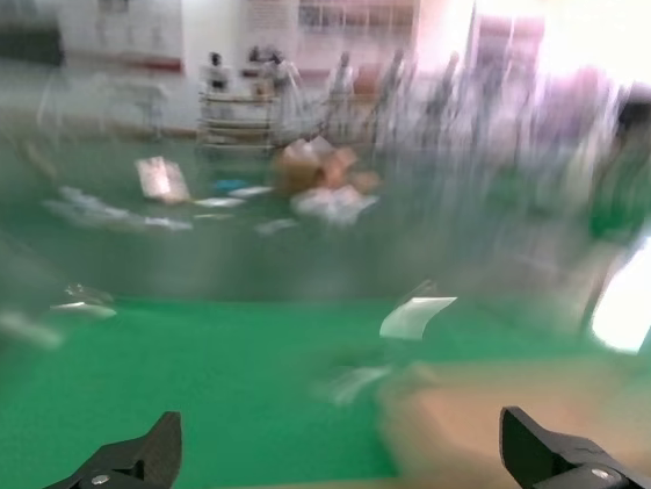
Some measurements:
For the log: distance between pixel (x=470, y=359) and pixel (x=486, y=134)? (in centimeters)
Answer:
247.4 centimeters
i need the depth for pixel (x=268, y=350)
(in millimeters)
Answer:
655 millimeters
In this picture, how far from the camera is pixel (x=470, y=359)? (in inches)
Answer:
26.4 inches
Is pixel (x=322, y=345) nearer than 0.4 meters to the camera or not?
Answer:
no
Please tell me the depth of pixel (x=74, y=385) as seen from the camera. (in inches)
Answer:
21.8 inches
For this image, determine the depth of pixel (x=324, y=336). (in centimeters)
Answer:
70.5 centimeters
